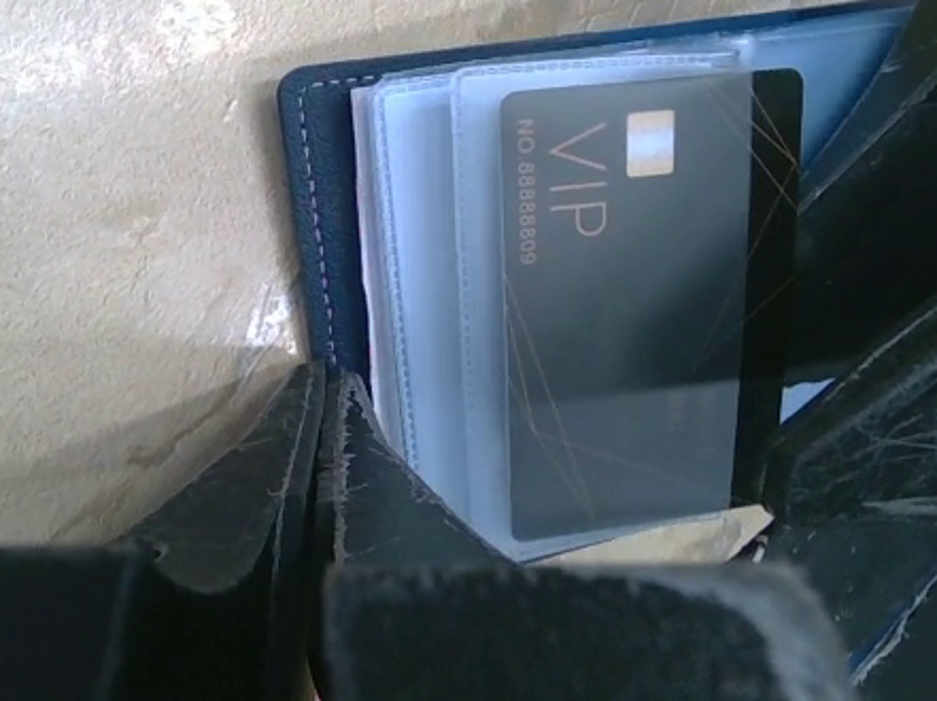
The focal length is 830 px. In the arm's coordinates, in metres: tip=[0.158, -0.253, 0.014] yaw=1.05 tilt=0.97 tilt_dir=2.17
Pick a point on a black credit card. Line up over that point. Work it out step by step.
Black credit card: at (646, 192)
Going straight down, the gripper lands at: (315, 387)
Error right in the image ≈ 0.050 m
Error up in the image ≈ 0.036 m
Image right, in the arm's axes = (cos(yaw), sin(yaw)) = (cos(1.05), sin(1.05)) = (0.498, 0.867)
Image up, in the arm's axes = (-sin(yaw), cos(yaw)) = (-0.867, 0.498)
Move = error right × image right + error up × image up = 0.050 × (0.498, 0.867) + 0.036 × (-0.867, 0.498) = (-0.006, 0.061) m
Goal = tip + move = (0.158, -0.253) + (-0.006, 0.061) = (0.152, -0.192) m
Length of the move = √((-0.006)² + 0.061²) = 0.061 m
Lined up before the move (within 0.02 m)? 0.061 ≥ 0.02, so no
